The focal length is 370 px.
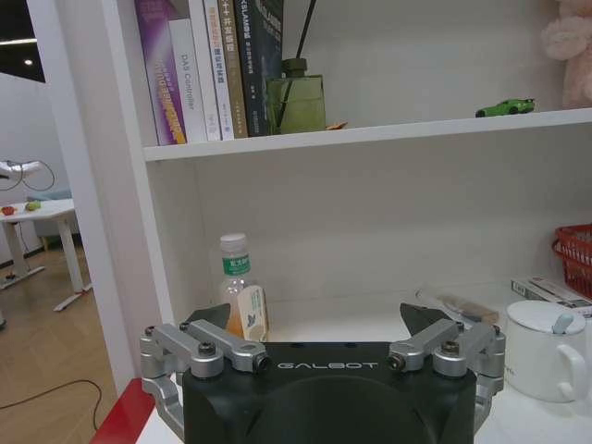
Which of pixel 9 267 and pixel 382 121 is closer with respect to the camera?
pixel 382 121

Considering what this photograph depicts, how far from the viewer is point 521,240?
76.5cm

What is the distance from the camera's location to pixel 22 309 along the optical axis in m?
2.816

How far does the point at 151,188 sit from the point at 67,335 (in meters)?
2.378

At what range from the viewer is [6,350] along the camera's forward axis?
7.311ft

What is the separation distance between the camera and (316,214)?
74.9 centimetres

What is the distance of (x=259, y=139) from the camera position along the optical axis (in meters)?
0.482

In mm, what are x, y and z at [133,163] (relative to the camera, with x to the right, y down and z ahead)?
(-220, -86, 486)

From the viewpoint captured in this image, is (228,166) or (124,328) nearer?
(228,166)

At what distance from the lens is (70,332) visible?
7.772 ft

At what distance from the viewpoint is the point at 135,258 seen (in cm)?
77.7

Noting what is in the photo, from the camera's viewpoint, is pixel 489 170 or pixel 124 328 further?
pixel 124 328

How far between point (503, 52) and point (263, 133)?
498 mm

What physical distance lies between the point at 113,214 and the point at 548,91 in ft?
2.957

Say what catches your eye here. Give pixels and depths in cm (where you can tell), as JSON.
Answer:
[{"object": "mug", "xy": [548, 348], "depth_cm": 42.6}, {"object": "small bottle", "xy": [239, 298], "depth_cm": 54.3}, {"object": "green toy", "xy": [506, 108]}]

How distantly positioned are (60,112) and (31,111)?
4.918m

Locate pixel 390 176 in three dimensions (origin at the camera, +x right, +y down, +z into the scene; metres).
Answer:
(0.187, -0.103, 0.731)

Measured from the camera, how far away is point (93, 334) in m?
2.325
